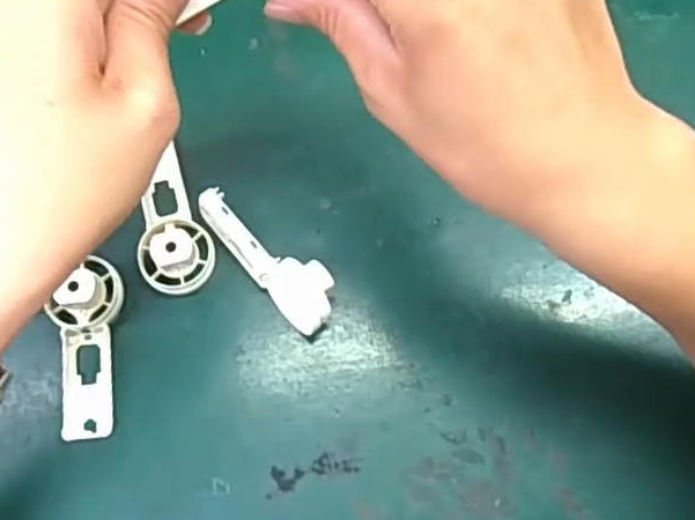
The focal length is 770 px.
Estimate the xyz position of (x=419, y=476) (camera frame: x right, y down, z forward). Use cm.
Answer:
(3.5, 10.9, 39.6)

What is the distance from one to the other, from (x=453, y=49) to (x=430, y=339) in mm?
217

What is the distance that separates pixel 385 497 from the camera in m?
0.392

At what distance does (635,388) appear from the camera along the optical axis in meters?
0.407

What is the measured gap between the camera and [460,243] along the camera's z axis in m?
0.424

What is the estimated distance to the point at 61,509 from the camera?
385 millimetres

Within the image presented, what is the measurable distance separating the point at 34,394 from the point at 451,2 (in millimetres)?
297

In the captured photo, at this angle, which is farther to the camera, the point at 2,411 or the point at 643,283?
the point at 2,411

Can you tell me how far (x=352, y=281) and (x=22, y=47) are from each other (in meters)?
0.244

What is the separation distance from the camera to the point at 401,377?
1.339 feet

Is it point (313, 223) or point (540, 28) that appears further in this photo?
point (313, 223)

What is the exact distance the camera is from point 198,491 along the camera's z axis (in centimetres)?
38.9

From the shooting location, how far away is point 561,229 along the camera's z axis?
254mm

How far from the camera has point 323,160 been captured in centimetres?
43.8

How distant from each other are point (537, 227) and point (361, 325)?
0.175 metres

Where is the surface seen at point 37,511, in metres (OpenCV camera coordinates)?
(-0.155, 0.125, 0.384)

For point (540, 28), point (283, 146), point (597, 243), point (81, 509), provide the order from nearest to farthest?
1. point (540, 28)
2. point (597, 243)
3. point (81, 509)
4. point (283, 146)

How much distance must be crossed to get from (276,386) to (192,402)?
0.045 m

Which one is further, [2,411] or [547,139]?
[2,411]

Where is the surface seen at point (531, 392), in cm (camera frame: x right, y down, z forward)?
(9.4, 6.8, 40.7)

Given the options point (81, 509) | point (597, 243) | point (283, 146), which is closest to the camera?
point (597, 243)

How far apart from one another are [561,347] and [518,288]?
0.122 feet

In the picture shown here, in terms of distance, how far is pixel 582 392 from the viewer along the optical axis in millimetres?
409
